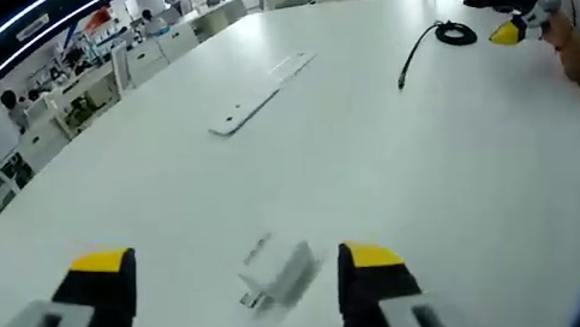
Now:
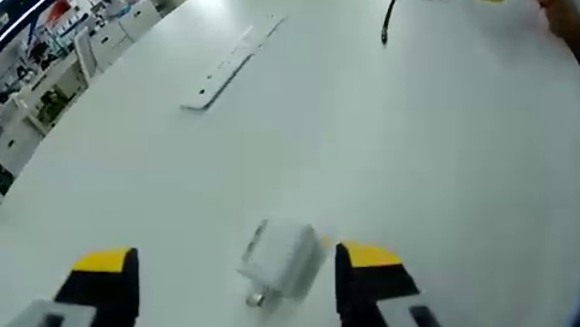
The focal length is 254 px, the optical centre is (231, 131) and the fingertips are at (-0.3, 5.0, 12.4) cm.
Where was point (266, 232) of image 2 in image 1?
[267, 243]
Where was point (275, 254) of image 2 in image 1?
[272, 264]
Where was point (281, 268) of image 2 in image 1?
[275, 278]
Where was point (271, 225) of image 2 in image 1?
[273, 238]
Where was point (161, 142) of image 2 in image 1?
[185, 158]
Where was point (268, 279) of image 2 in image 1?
[264, 285]
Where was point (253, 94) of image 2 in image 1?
[274, 126]
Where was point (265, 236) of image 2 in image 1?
[266, 246]
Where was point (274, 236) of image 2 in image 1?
[273, 248]
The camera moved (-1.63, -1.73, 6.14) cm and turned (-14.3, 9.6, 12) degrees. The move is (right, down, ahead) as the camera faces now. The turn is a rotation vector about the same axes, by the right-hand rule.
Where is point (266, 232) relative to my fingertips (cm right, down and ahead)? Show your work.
Same point in image 1: (267, 243)
Lens distortion: too large to triangulate
Depth by eye ≈ 15.3 cm
Right of the camera ≈ 2.2 cm
Down from the camera ≈ 6.5 cm
From the fingertips = (right, down, depth) − fingertips = (2.2, 6.5, 15.3) − (-0.3, 5.0, 12.4) = (2.5, 1.5, 2.9) cm
If I closed now, would that point be between the fingertips? no
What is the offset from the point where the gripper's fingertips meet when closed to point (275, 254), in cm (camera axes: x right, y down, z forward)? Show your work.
Same point in image 1: (272, 264)
Lens distortion: too large to triangulate
Depth by eye ≈ 14.0 cm
Right of the camera ≈ 2.7 cm
Down from the camera ≈ 7.4 cm
From the fingertips = (right, down, depth) − fingertips = (2.7, 7.4, 14.0) − (-0.3, 5.0, 12.4) = (3.0, 2.4, 1.6) cm
If I closed now, would that point be between the fingertips? no
